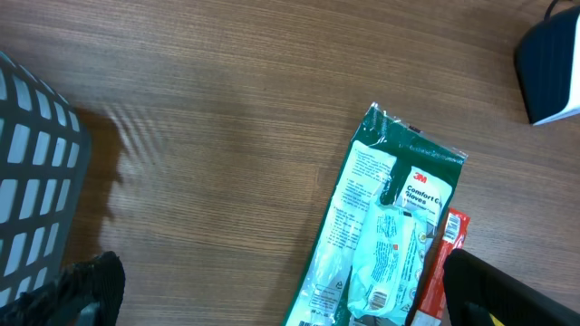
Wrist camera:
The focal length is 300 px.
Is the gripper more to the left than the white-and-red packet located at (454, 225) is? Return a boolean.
true
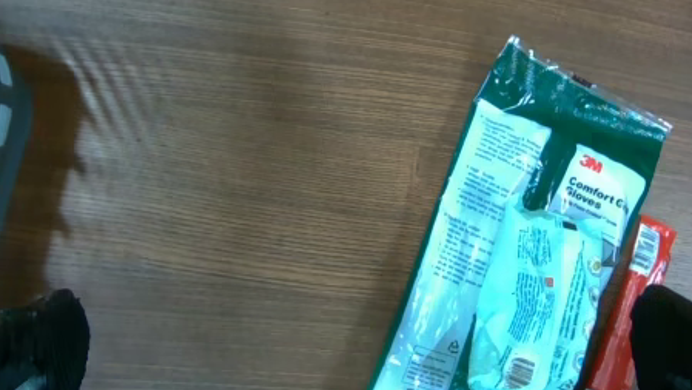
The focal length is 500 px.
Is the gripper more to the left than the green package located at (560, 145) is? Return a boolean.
true
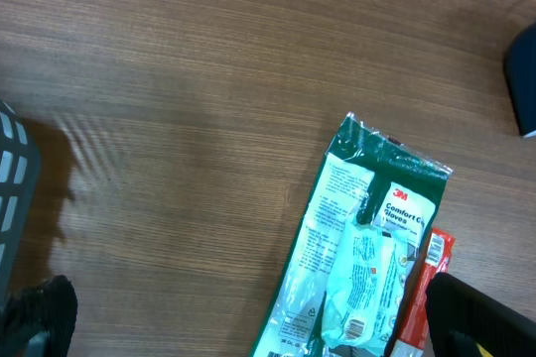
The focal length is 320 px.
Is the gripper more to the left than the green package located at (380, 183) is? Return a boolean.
true
